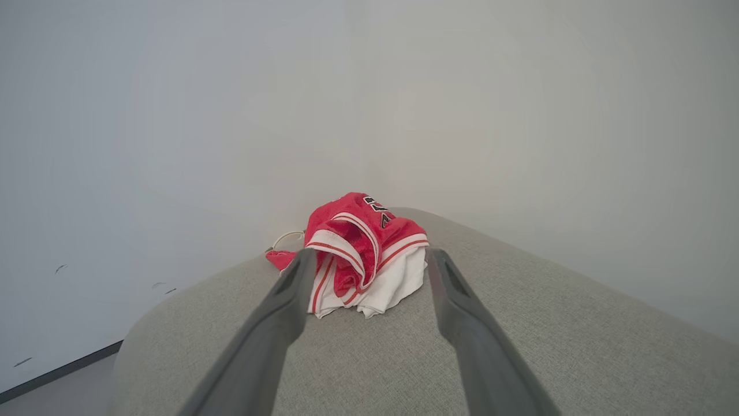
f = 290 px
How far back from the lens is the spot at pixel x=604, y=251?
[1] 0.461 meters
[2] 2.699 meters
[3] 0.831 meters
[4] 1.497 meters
1
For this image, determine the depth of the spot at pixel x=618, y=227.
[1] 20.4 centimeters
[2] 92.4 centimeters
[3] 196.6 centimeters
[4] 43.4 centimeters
4
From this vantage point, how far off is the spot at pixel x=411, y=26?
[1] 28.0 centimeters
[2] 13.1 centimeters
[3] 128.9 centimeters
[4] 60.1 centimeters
4
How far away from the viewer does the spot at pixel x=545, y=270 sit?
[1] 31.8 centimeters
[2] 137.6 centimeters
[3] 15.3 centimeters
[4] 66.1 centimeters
1
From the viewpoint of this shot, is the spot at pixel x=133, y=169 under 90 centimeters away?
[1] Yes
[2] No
1
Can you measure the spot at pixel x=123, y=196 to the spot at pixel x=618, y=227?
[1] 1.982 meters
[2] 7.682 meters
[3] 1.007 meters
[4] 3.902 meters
3
